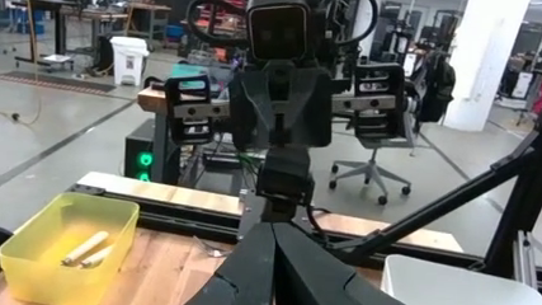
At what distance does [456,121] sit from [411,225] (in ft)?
16.777

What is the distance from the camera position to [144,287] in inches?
21.32

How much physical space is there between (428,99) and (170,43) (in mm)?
3635

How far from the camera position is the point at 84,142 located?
3.413 metres

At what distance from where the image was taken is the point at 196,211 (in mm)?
740

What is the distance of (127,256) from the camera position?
0.604 m

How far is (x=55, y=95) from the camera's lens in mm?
4608

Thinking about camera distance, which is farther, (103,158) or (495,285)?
(103,158)

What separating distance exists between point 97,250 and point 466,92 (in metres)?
5.357

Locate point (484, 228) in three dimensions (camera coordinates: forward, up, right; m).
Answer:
(2.966, -0.530, 1.479)

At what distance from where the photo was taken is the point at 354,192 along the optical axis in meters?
3.202

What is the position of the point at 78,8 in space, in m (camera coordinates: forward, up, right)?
(5.076, 1.827, -2.447)

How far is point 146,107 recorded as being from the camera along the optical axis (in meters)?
1.716

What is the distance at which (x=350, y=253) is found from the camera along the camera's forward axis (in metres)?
0.678

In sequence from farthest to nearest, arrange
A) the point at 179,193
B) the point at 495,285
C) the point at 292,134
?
1. the point at 179,193
2. the point at 495,285
3. the point at 292,134

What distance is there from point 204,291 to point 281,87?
0.820 ft

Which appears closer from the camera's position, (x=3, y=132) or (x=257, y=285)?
(x=257, y=285)

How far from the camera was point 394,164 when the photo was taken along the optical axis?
3.963 metres

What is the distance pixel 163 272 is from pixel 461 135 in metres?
5.472

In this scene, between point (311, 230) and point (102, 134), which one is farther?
point (102, 134)

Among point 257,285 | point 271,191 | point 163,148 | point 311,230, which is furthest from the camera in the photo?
point 163,148

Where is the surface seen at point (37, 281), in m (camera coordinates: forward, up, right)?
(0.461, -0.154, -0.279)

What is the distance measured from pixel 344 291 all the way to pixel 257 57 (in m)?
0.285
